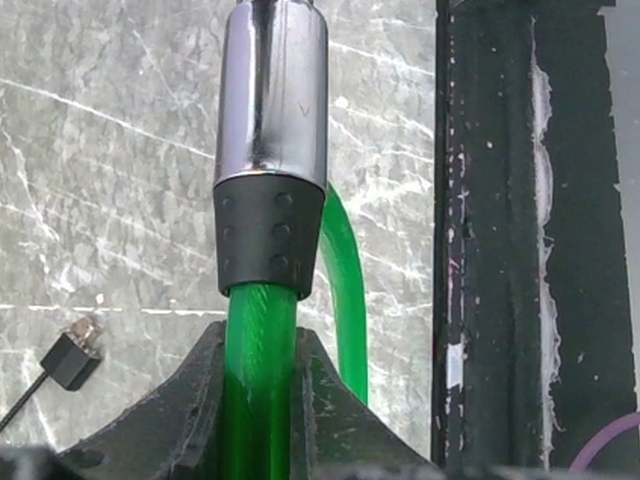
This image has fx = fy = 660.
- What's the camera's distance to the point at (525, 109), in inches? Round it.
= 19
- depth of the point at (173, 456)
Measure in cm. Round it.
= 8
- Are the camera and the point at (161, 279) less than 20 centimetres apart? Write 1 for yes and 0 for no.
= 0
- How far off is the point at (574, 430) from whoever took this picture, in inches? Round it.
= 16
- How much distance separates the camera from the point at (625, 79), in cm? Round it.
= 49
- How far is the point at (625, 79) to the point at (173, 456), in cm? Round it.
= 50
